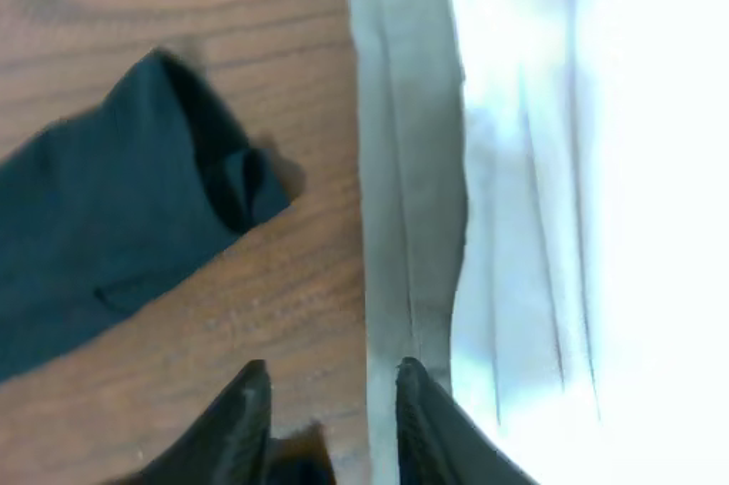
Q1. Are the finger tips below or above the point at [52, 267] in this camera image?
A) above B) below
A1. B) below

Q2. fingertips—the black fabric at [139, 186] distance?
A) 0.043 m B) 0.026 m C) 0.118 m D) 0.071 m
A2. C) 0.118 m

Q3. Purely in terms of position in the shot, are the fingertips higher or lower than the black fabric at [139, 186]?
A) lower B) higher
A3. A) lower

